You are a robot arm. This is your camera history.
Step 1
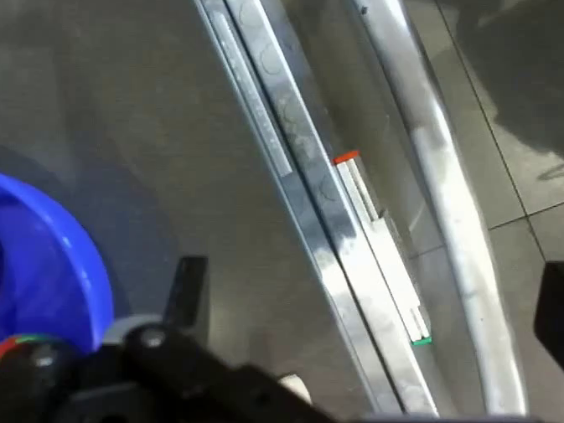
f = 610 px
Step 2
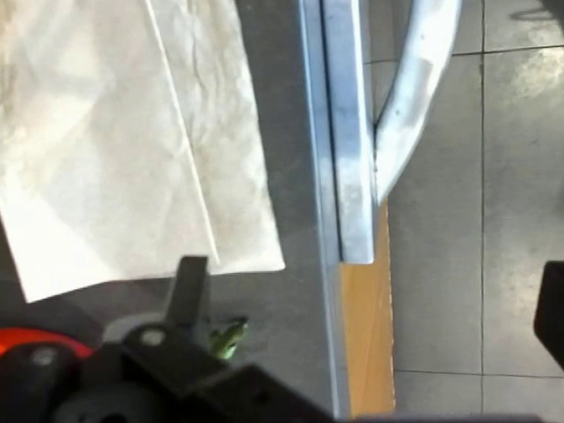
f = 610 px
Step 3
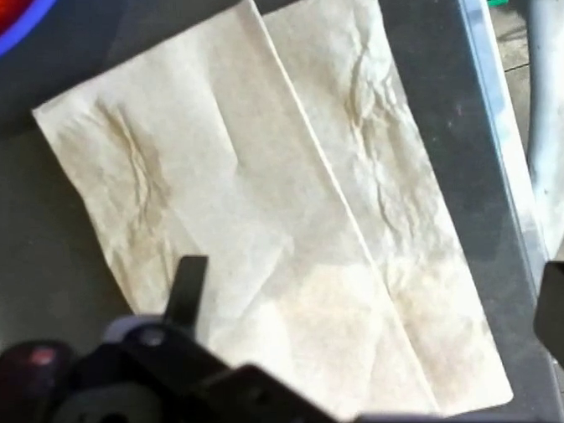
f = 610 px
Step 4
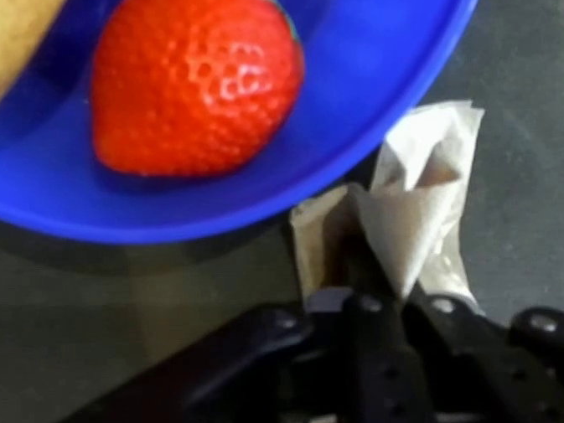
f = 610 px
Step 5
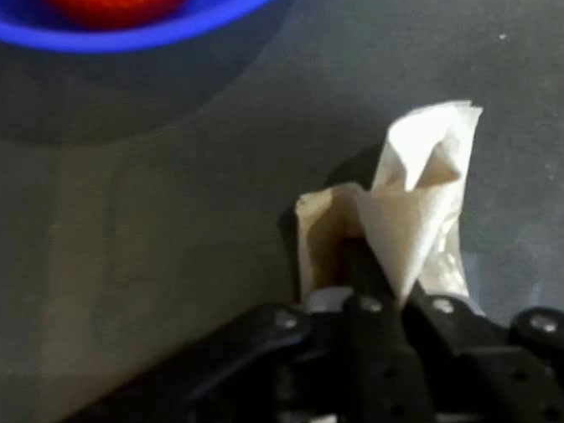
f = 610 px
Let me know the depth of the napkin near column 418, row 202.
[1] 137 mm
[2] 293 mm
[1] 137 mm
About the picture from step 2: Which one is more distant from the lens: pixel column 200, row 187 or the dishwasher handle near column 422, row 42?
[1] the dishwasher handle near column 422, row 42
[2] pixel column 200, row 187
[1] the dishwasher handle near column 422, row 42
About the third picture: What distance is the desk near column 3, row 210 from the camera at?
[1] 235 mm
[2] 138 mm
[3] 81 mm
[1] 235 mm
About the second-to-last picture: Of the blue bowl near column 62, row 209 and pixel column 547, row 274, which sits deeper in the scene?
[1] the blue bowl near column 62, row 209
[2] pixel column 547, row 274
[2] pixel column 547, row 274
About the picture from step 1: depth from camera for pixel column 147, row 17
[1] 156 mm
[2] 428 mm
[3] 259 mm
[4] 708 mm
[3] 259 mm
